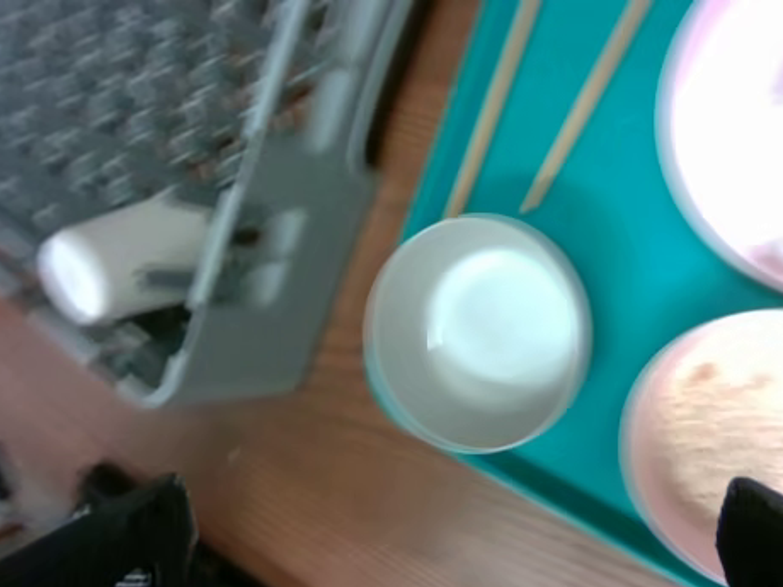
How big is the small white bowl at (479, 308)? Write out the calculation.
Actual size ~ 12.2 cm
Edges: (477, 215), (477, 451)
Apparent size = 451 - 215 = 236 px
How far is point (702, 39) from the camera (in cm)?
26.2
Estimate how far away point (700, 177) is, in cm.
26.5
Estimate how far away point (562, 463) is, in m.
0.307
